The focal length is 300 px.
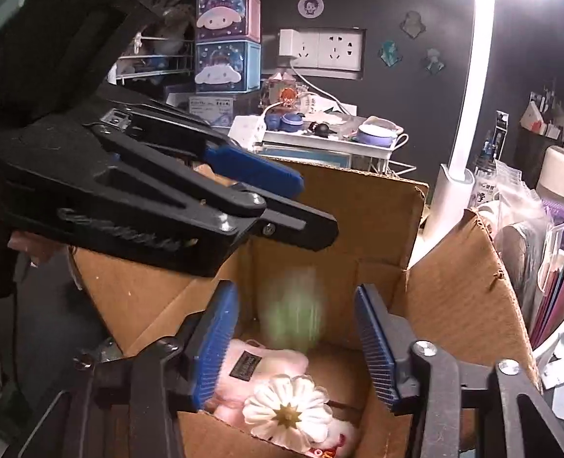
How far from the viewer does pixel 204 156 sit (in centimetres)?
15.1

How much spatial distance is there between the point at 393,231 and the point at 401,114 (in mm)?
384

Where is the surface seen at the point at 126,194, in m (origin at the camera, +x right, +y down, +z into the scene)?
(-0.040, -0.008, 0.069)

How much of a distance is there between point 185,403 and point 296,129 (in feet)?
1.300

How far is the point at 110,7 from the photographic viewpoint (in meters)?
0.055

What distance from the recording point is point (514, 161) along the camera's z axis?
41.8 cm

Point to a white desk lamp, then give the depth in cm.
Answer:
(454, 193), 35.8 cm

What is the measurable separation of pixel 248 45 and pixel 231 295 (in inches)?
16.70

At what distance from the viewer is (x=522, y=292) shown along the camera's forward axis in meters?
0.136

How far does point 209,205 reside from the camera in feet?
0.301

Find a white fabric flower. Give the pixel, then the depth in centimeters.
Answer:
(288, 412), 16.9 centimeters

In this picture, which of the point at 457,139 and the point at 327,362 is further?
the point at 457,139

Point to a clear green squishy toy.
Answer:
(293, 314)

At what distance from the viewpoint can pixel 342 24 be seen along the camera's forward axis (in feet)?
1.464

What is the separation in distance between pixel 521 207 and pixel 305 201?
15.1cm

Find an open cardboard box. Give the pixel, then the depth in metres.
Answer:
(449, 285), 0.147 metres

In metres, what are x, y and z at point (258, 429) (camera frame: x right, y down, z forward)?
(-0.017, 0.131, 0.164)

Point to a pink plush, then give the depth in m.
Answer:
(263, 361), 0.218 m

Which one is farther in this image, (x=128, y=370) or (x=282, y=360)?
(x=282, y=360)

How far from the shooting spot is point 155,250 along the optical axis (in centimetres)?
7.4

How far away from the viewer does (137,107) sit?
12.5 cm

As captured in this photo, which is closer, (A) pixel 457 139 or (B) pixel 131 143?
(B) pixel 131 143
